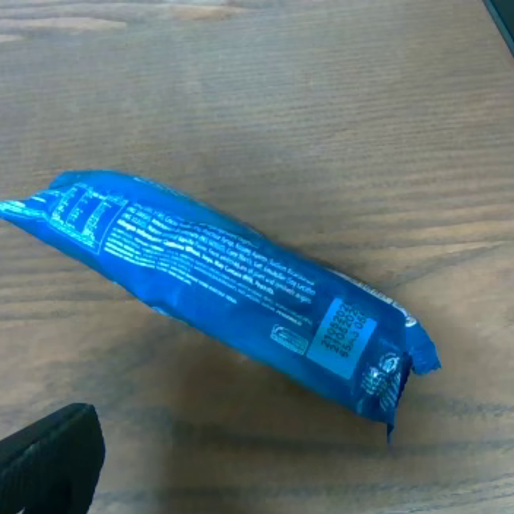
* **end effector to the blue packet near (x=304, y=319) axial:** 2.7in
